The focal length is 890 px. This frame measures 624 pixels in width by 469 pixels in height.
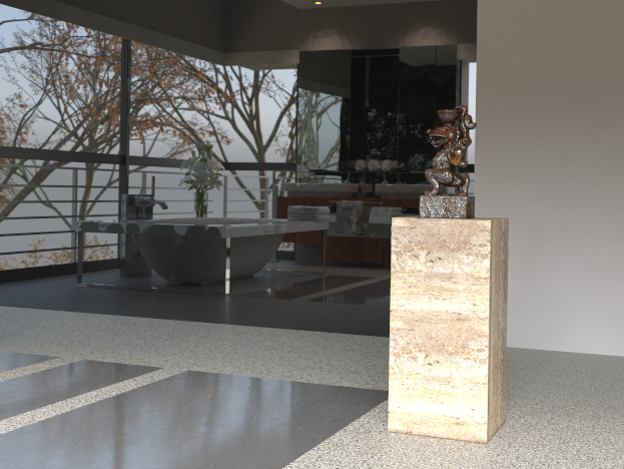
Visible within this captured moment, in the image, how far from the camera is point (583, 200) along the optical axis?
434 centimetres

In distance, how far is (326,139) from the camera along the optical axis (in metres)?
4.88

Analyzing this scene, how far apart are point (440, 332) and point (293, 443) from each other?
0.57m

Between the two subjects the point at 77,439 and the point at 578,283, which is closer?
the point at 77,439

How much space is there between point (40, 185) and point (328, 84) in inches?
80.2

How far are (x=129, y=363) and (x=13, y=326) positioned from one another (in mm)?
1310

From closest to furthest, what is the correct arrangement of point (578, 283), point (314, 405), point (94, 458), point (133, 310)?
point (94, 458) < point (314, 405) < point (578, 283) < point (133, 310)

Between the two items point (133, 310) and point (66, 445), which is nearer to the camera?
point (66, 445)

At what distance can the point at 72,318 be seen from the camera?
5.34 m

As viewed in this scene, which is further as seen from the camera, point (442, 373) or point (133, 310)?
point (133, 310)

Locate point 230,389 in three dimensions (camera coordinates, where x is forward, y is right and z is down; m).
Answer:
(3.51, -0.31, 0.60)

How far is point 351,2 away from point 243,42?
682mm

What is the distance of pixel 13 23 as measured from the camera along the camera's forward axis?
18.8 ft

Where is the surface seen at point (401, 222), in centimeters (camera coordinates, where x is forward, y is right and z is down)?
(287, 29, -4)

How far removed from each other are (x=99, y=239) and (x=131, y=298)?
0.42 metres

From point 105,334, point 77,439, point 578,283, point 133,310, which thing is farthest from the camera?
point 133,310

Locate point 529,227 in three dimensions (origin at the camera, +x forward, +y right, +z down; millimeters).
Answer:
(4456, 1101, -33)

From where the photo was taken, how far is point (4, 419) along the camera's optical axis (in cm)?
304

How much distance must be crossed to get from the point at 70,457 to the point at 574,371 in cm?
226

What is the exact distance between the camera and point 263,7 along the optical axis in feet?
16.4

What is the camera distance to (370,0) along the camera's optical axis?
4749 millimetres

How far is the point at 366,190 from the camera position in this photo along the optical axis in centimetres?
480

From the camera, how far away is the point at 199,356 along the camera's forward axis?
4189 mm
